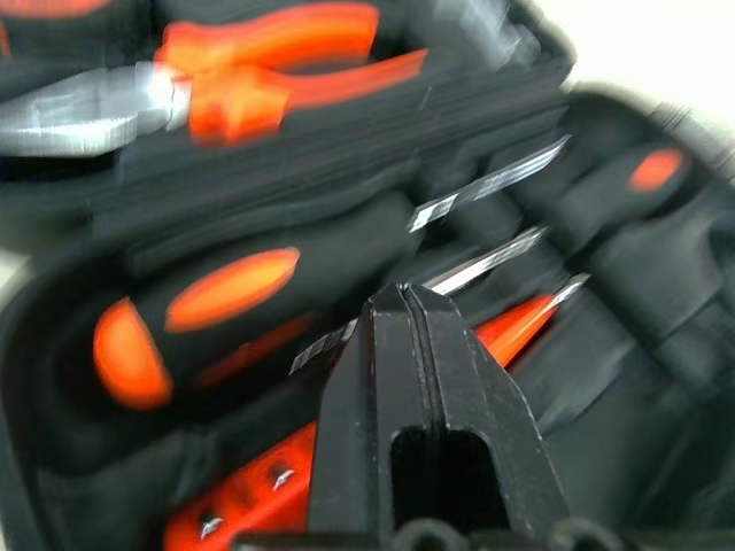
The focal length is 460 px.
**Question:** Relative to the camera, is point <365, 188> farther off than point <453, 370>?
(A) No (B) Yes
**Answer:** B

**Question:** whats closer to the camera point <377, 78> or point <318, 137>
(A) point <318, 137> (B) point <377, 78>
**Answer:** A

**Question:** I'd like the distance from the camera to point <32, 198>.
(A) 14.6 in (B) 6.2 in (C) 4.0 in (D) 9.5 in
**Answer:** C

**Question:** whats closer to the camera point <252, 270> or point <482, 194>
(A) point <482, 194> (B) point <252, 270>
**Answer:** B

